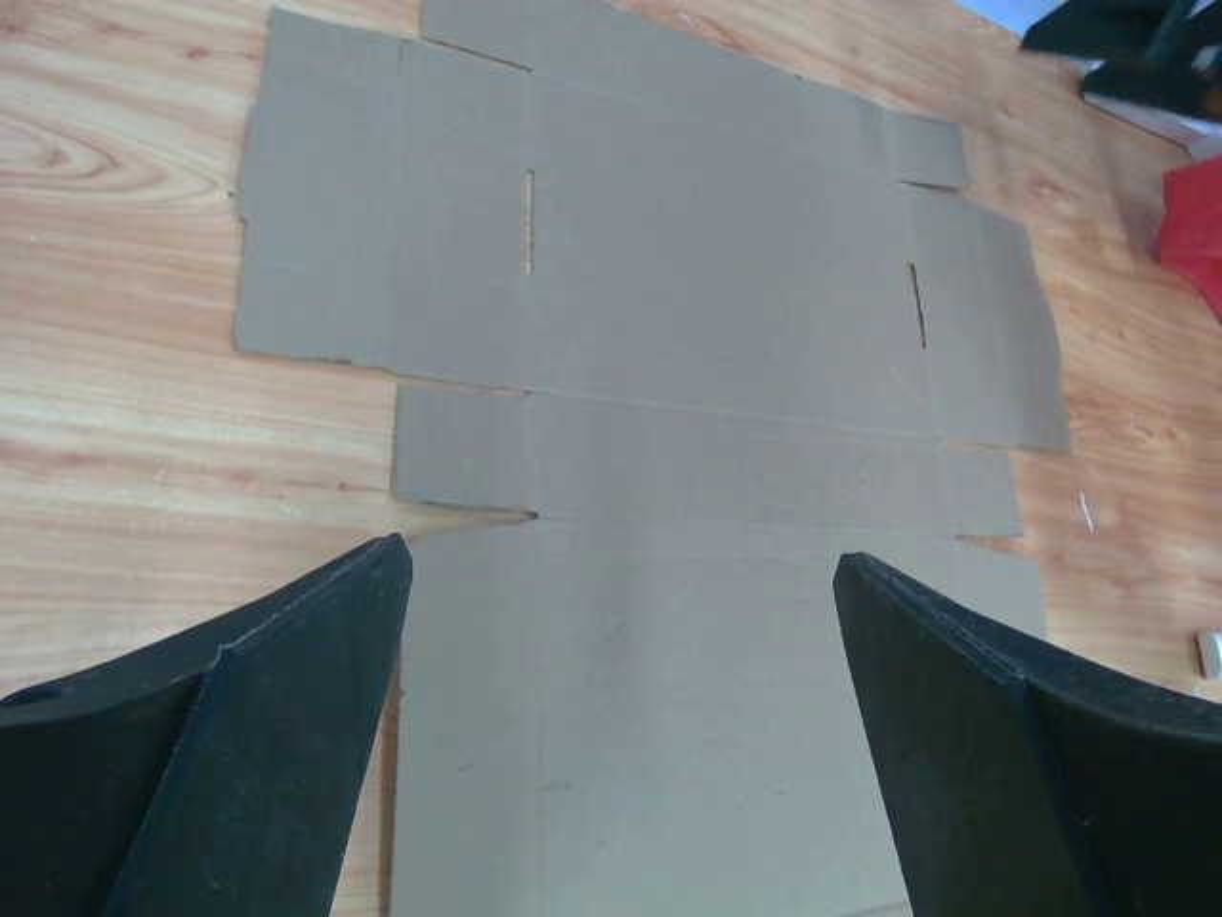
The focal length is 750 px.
- distance from camera to the cardboard located at x=554, y=457: 34.4 cm
- required jaw opening for the cardboard located at x=554, y=457: 5.5 cm
